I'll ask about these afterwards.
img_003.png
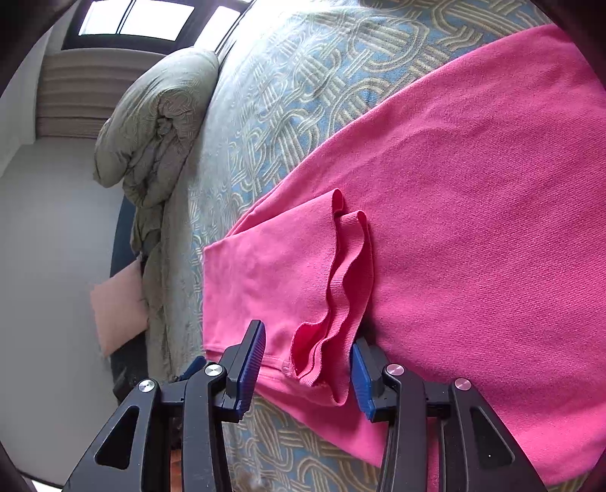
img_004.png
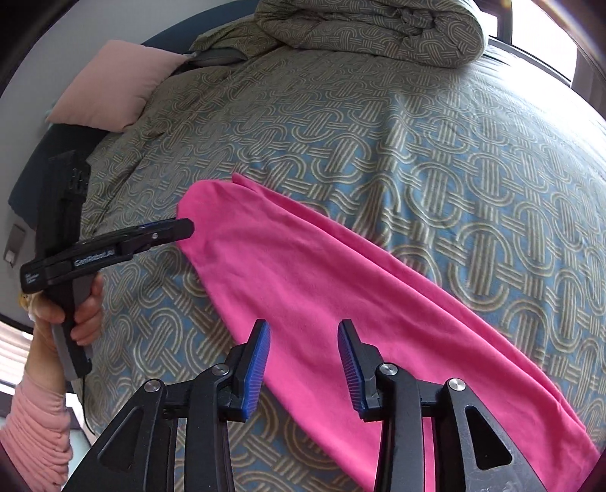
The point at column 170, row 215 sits 29.0 cm from the camera.
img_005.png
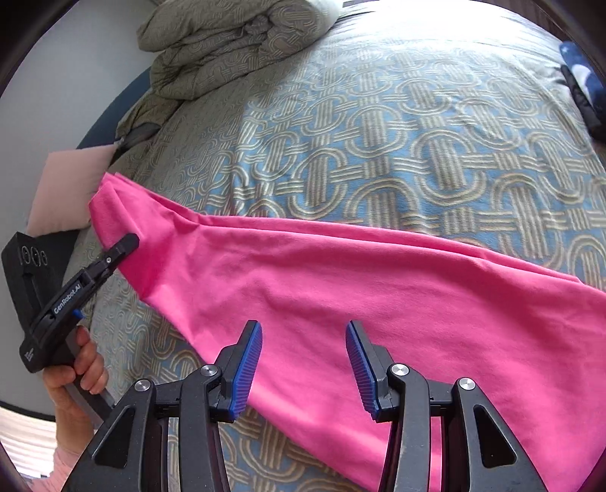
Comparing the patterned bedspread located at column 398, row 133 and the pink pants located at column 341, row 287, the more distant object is the patterned bedspread.
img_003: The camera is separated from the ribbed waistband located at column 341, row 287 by 11.0 cm.
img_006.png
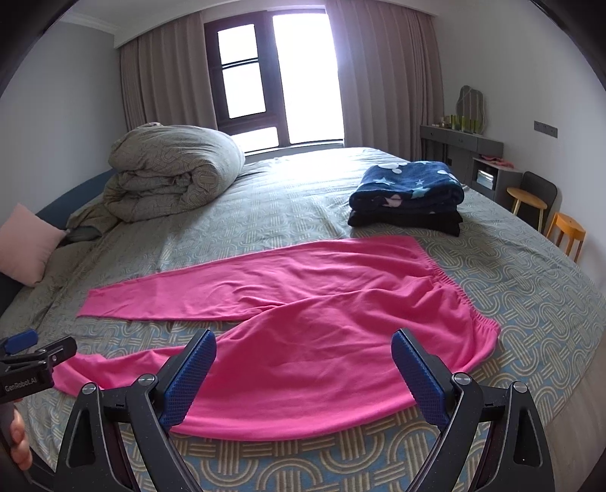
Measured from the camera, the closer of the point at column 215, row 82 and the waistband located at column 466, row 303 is the waistband located at column 466, row 303.
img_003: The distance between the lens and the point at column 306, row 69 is 17.7 cm.
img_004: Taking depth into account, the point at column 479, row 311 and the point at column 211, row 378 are 19.7 cm apart.
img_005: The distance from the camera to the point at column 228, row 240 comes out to 23.4 cm.
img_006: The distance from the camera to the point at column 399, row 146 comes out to 225.4 cm.
